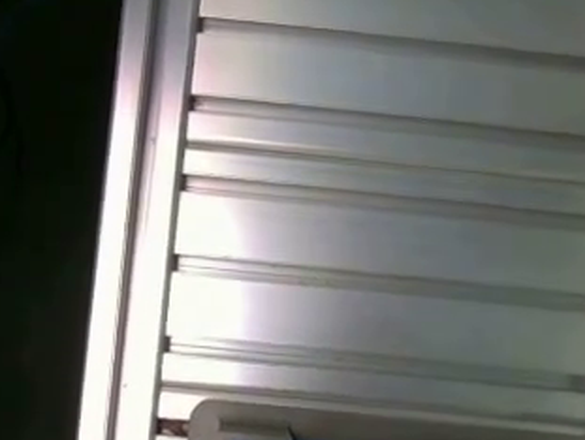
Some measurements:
(1) how far is it the pale grey cradle near (401, 425) to the ribbed table near (478, 125)
Round it.
Solution: 6 in.
(2) What distance separates the pale grey cradle near (401, 425) from the camera? Round it.
Solution: 14 in.
(3) How far away does pixel (98, 350) sit from the point where this was shot? Round it.
Solution: 14 in.
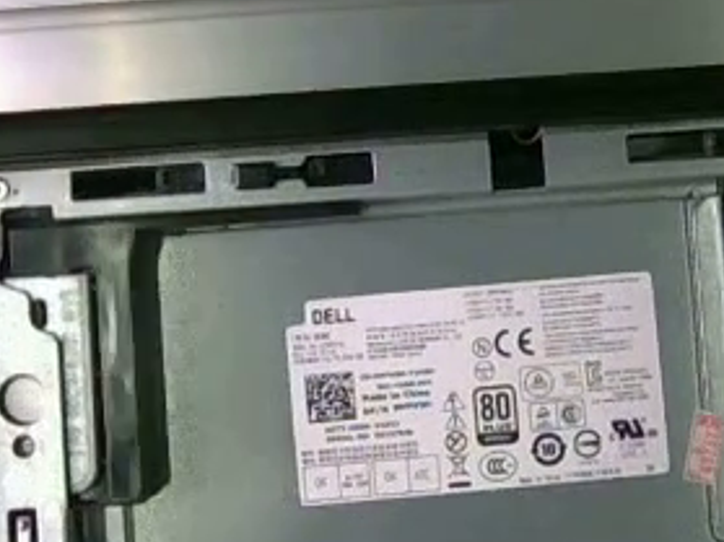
(4) how far is it the white rectangular sticker near (486, 387) to pixel (380, 50)
Round it.
Solution: 8 in.
(5) What distance separates the large grey sheet-metal power-supply box near (424, 434) from the camera? Round it.
Solution: 8 in.
(6) How far away does pixel (102, 156) sit from the point where this was shot? Round it.
Solution: 8 in.
